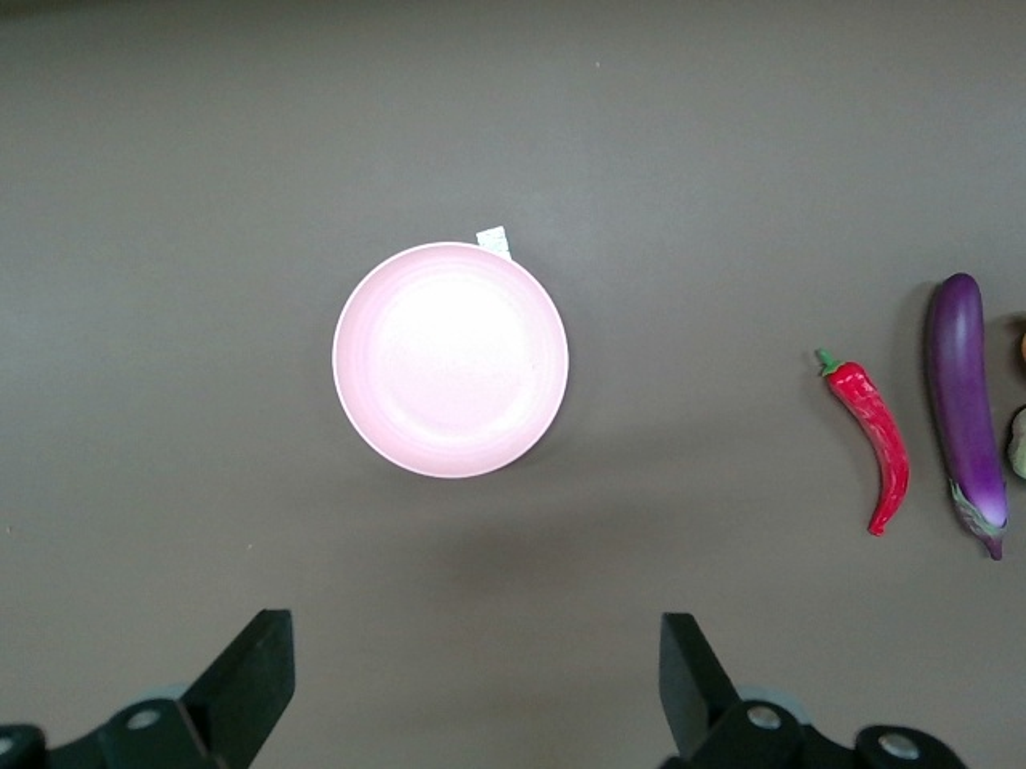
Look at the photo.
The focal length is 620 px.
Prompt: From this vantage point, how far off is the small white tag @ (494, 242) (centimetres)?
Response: 53.4

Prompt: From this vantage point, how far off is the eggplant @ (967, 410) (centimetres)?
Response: 51.4

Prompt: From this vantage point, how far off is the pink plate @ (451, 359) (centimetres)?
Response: 53.9

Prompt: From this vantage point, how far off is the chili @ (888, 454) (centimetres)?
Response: 53.2

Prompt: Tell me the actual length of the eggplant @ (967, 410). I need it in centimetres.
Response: 22.6

